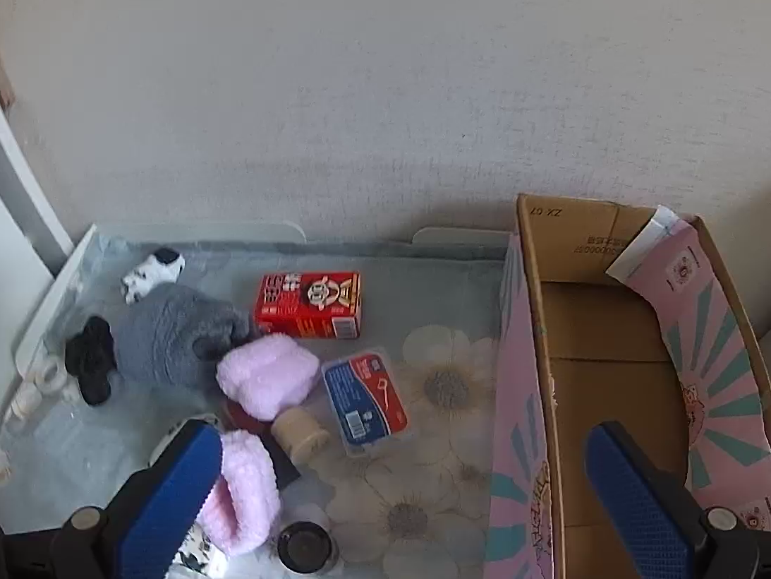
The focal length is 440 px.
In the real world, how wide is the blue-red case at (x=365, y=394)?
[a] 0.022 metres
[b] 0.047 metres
b
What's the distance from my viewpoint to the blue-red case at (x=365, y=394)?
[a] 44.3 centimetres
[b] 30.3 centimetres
b
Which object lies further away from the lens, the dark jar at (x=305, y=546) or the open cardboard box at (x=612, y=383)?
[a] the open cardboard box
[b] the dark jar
a
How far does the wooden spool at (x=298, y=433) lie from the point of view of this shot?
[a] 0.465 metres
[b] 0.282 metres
b
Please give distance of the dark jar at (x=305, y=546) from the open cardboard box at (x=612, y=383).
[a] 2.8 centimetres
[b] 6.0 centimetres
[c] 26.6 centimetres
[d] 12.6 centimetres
c
